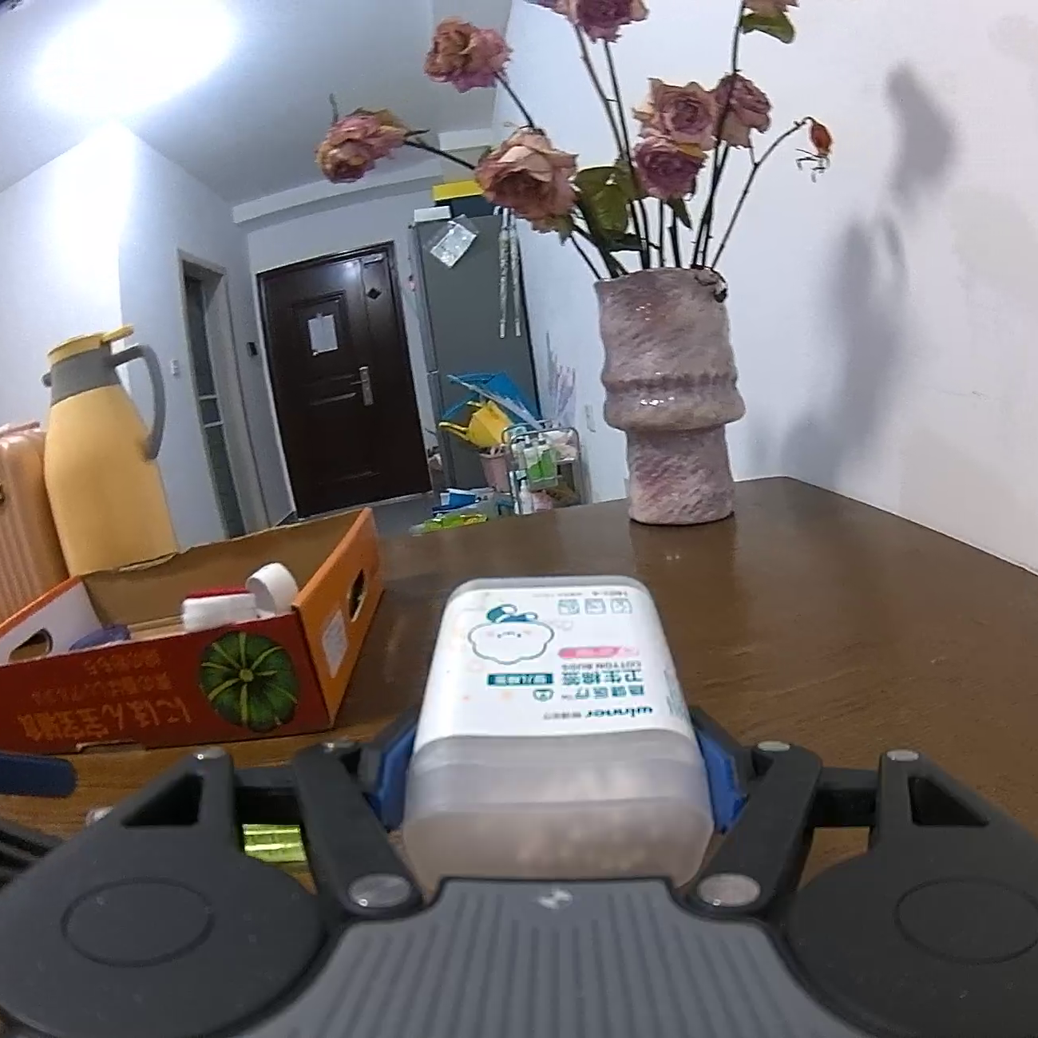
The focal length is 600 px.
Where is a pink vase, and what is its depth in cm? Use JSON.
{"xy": [663, 322], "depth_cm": 48.7}
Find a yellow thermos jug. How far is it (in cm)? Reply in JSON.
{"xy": [104, 485], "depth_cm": 47.8}
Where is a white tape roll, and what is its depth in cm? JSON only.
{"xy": [273, 589], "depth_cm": 43.1}
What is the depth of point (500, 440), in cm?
258.6
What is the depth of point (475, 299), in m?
2.838
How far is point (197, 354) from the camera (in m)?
3.171
